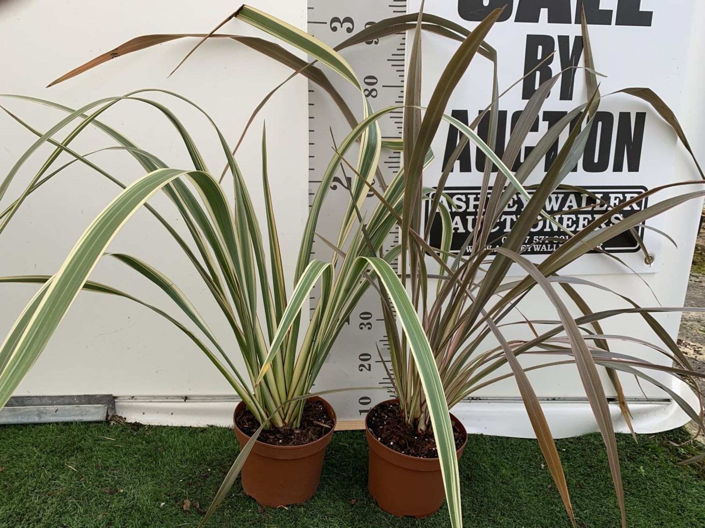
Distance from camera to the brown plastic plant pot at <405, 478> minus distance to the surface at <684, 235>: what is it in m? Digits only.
-0.31
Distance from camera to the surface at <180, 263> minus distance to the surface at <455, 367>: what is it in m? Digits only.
0.27
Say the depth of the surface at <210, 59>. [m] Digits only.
1.26
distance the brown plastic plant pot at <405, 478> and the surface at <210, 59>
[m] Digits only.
0.91
